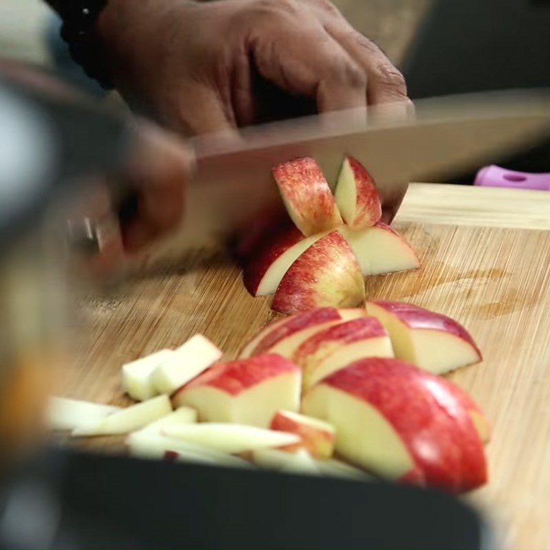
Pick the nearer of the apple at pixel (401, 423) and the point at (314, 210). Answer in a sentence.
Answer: The nearer to the camera, of the apple at pixel (401, 423) and the point at (314, 210), is the apple at pixel (401, 423).
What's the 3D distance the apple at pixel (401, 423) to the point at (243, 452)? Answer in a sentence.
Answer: The distance from the apple at pixel (401, 423) to the point at (243, 452) is 6.3 cm.
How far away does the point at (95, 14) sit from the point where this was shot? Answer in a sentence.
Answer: The camera sees the point at (95, 14) at a depth of 85.3 cm.
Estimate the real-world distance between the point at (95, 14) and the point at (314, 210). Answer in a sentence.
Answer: The distance separating the point at (95, 14) and the point at (314, 210) is roughly 18.8 cm.
